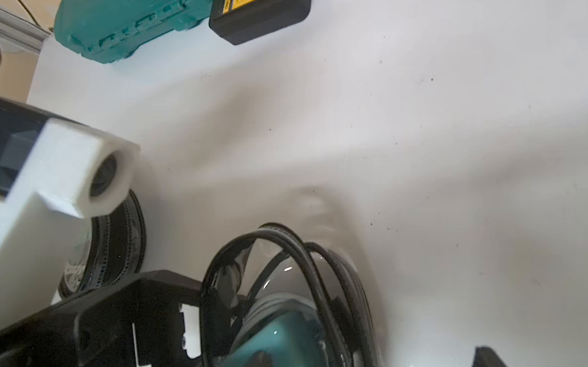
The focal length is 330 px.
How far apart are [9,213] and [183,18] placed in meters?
0.260

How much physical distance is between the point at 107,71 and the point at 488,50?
1.551 ft

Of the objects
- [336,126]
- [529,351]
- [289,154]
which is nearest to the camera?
[529,351]

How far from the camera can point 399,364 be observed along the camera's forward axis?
0.155 meters

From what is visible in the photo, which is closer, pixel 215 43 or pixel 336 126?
pixel 336 126

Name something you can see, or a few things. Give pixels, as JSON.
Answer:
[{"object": "pouch", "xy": [310, 351]}]

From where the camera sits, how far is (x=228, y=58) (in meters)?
0.315

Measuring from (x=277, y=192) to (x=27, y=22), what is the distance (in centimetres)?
69.6

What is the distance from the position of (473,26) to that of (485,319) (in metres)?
0.144

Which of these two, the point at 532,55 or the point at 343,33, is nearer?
the point at 532,55

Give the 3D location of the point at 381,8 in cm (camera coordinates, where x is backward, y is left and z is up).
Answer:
(-21.3, -5.9, 11.0)

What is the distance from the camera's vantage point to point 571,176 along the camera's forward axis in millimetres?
122

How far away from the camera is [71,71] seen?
0.575 meters

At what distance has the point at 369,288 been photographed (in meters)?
0.174

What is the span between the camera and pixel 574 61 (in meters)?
0.130

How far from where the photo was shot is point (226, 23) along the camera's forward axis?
28.2cm

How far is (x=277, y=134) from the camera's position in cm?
24.8

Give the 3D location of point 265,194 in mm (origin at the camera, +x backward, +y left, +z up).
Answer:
(-241, 18, -7)
